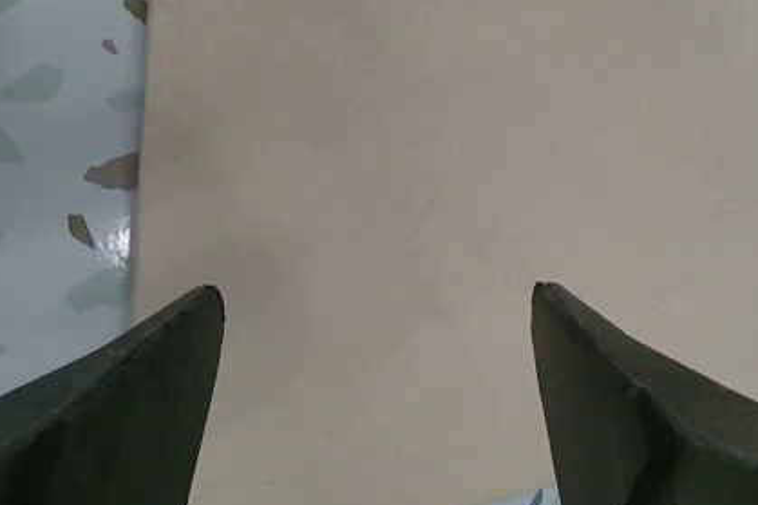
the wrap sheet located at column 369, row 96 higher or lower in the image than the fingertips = higher
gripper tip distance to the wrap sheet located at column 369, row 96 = 12 cm
